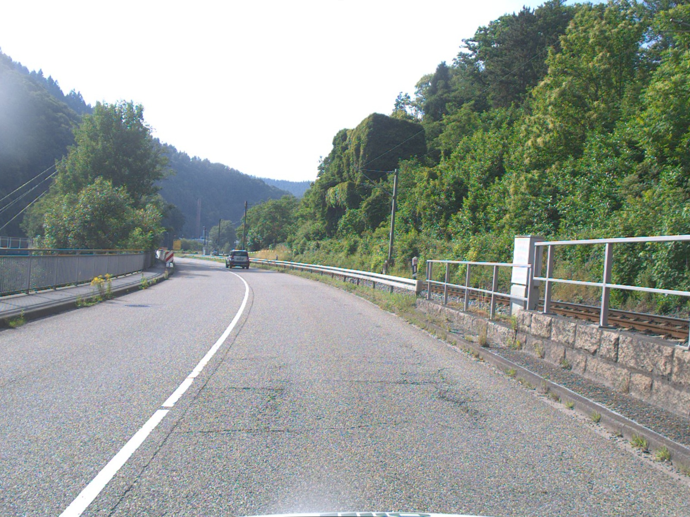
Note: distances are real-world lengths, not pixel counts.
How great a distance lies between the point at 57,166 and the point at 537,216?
45613 mm

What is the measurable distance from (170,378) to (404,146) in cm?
7028

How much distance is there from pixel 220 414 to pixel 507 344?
632cm

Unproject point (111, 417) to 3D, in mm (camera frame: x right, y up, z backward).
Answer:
(-2184, -1418, -6510)

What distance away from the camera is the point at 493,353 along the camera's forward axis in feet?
34.6

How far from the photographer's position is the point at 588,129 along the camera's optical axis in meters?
34.2

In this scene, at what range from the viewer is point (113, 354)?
10.5 meters

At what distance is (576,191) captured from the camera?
1294 inches

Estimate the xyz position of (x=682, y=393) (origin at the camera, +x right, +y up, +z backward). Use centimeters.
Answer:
(320, -122, -664)

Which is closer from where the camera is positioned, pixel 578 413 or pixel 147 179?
pixel 578 413

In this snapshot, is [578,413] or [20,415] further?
[578,413]

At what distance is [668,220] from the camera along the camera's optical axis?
64.2 ft

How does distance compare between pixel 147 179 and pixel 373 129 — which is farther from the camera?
pixel 373 129

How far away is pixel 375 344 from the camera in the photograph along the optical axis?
12.3 m

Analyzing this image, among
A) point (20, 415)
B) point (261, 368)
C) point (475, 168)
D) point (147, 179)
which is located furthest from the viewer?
point (147, 179)

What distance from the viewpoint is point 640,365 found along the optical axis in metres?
7.46

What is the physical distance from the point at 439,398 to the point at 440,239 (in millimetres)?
41762

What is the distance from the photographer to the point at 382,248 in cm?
5533

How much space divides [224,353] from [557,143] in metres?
29.1

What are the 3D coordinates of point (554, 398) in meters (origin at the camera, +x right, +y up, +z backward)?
(2.33, -1.48, -7.76)

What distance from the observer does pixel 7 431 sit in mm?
5894

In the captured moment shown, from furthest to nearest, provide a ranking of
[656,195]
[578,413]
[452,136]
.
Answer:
[452,136]
[656,195]
[578,413]

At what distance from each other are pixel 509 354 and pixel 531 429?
4.16 m
